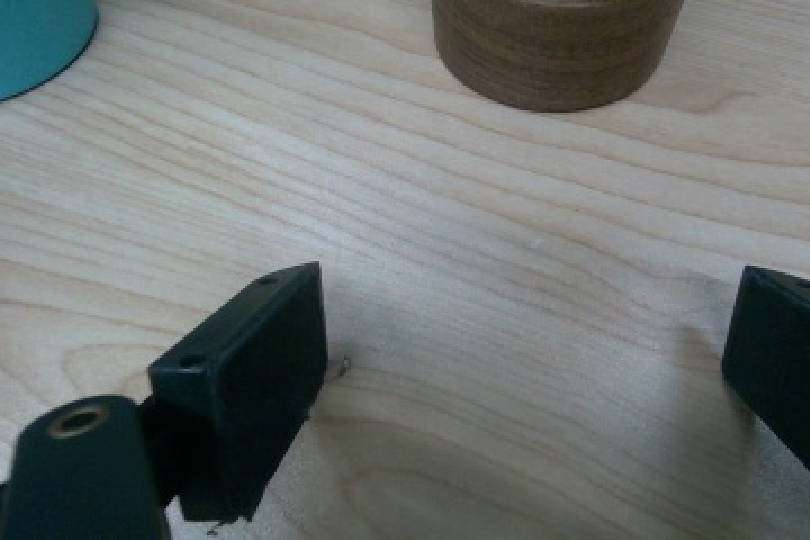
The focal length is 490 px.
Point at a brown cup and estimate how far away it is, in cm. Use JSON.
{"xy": [556, 43], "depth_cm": 11.4}
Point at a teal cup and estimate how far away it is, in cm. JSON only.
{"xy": [39, 39], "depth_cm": 13.5}
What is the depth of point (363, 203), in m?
0.12
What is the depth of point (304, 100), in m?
0.14
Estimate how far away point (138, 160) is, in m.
0.13
